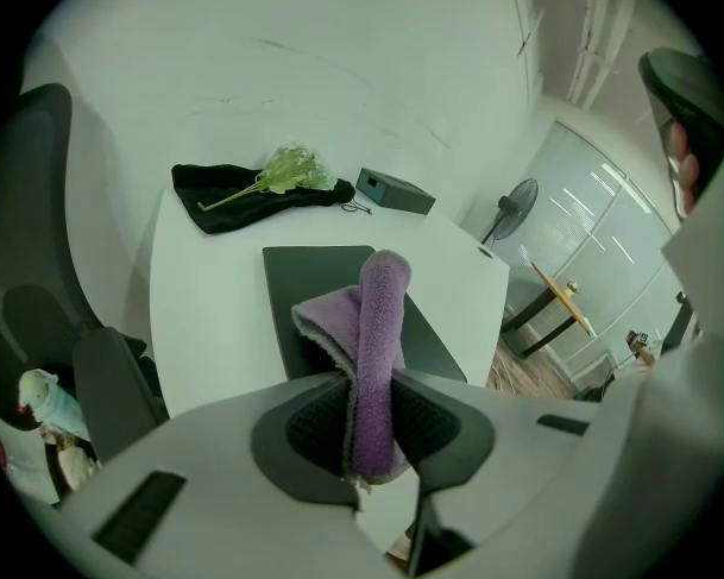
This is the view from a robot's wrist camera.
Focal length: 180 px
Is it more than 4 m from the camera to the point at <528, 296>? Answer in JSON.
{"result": false}
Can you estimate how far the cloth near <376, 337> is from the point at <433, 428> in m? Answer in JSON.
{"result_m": 0.056}
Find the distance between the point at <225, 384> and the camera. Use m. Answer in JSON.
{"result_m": 0.098}
